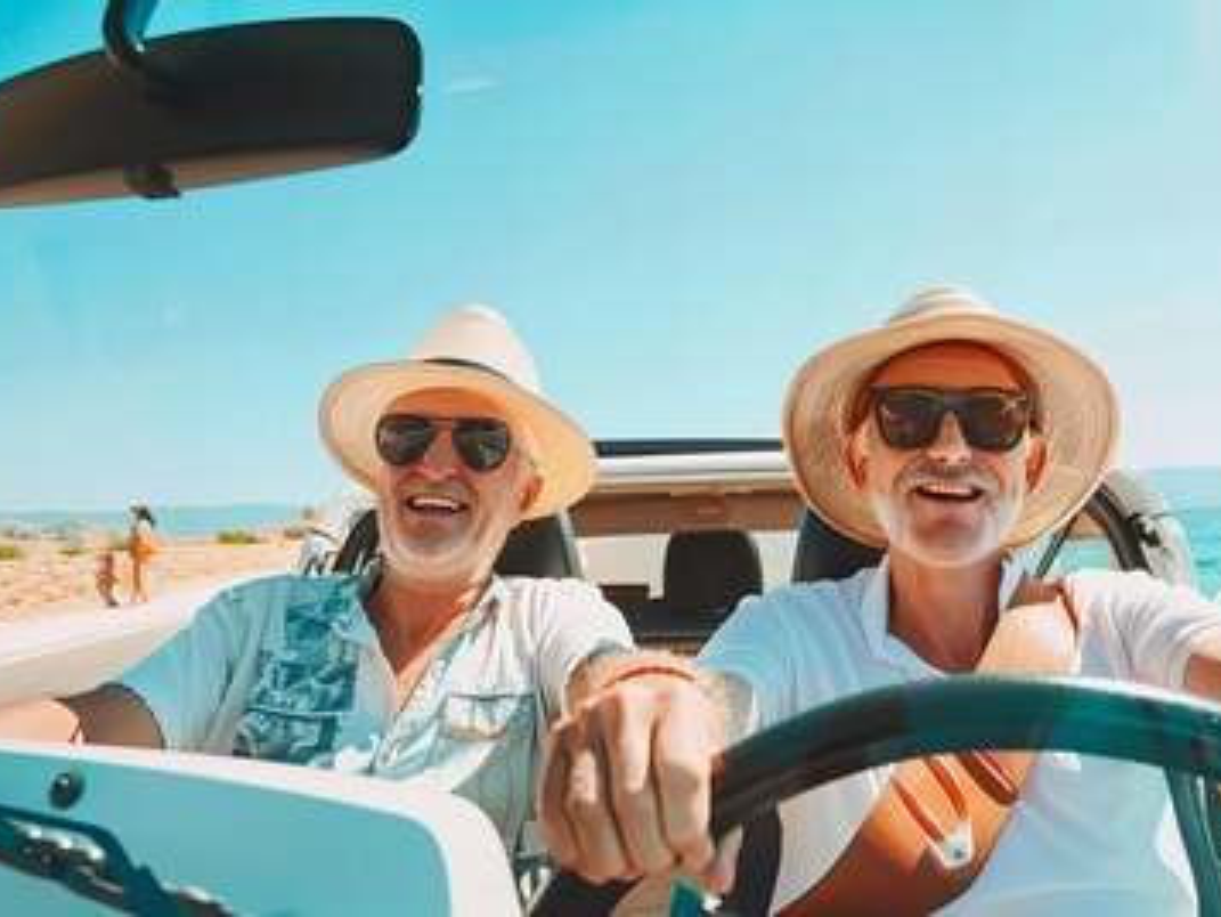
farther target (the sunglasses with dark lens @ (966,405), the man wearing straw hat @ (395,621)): The man wearing straw hat
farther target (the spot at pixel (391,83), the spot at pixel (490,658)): The spot at pixel (490,658)
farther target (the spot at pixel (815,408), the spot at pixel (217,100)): The spot at pixel (815,408)
